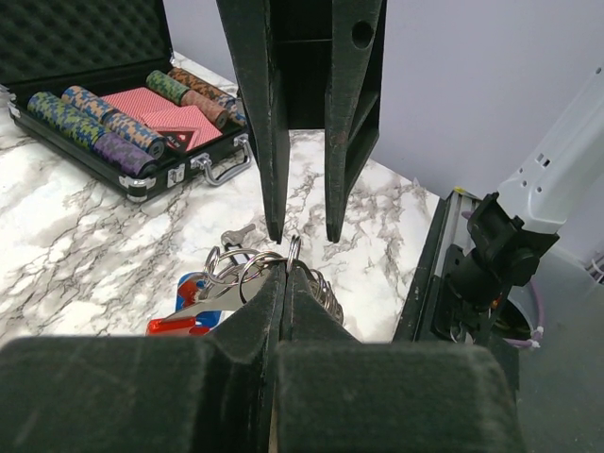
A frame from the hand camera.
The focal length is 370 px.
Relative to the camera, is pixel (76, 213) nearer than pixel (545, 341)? yes
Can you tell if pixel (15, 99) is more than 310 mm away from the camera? yes
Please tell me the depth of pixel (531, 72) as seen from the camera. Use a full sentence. The distance from the camera to pixel (531, 72) is 595 mm.
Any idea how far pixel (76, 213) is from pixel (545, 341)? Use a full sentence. The direct distance between pixel (76, 213) and pixel (545, 341) works out to 601 mm.
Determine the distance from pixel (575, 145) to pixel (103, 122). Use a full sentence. Taking depth into account, pixel (575, 145) and pixel (103, 122) are 525 mm apart.
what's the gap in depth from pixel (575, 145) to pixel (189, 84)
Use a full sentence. The additional distance from the camera to pixel (189, 84), beyond pixel (575, 145), is 270 mm.
